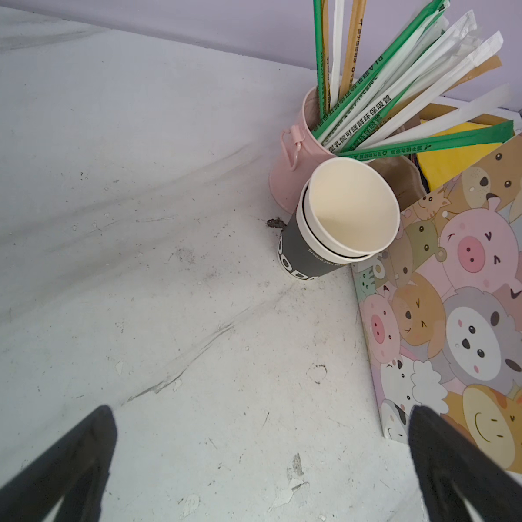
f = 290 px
Operator: Determine whether the gripper is lined up with the pink cup to a tolerance of 40 mm.
Robot: no
Operator: Quick check: fingertips to the pink cup, along the approach axis, how far? Use millimeters.
Robot: approx. 252 mm
